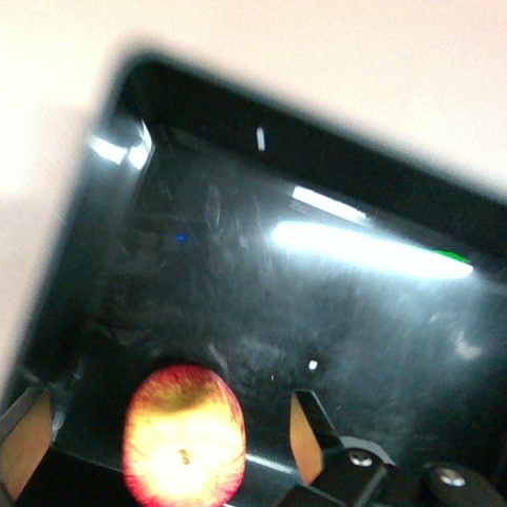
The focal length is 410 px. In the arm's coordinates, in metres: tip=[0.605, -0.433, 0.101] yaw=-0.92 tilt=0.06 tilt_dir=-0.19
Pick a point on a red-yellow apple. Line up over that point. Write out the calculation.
Red-yellow apple: pixel (184, 439)
Spot straight below the gripper: (174, 345)
Error right in the image ≈ 0.006 m
Error up in the image ≈ -0.031 m
Image right, in the arm's axes = (cos(yaw), sin(yaw)) = (cos(-0.92), sin(-0.92)) = (0.606, -0.796)
Image up, in the arm's axes = (-sin(yaw), cos(yaw)) = (0.796, 0.606)
Move = error right × image right + error up × image up = 0.006 × (0.606, -0.796) + (-0.031) × (0.796, 0.606) = (-0.021, -0.024) m
New position = tip + move = (0.605, -0.433) + (-0.021, -0.024) = (0.584, -0.457) m
Distance to move = √((-0.021)² + (-0.024)²) = 0.032 m
Lined up to begin with (within 0.02 m)? 0.032 ≥ 0.02, so no
